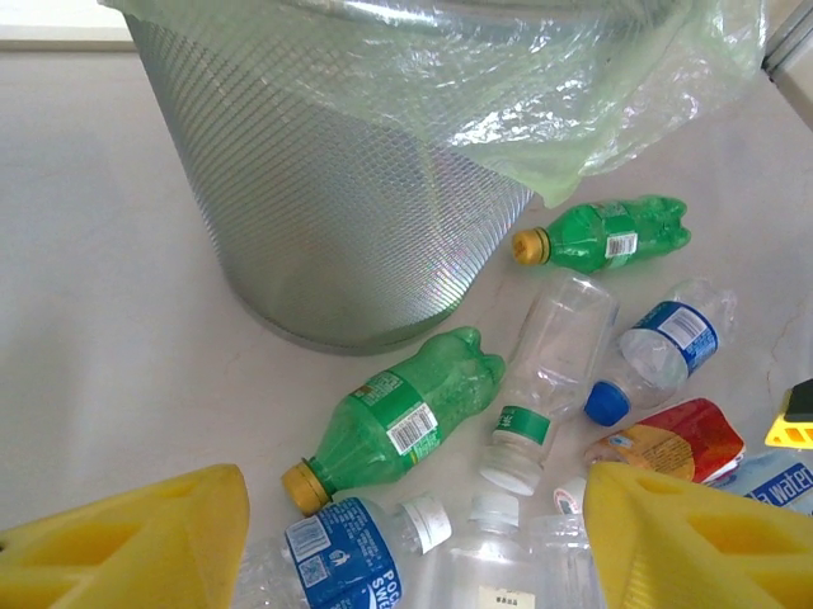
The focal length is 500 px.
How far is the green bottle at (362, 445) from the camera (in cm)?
31.7
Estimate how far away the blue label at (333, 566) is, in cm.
25.3
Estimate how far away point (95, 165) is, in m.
0.420
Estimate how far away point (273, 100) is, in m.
0.166
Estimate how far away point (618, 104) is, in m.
0.172
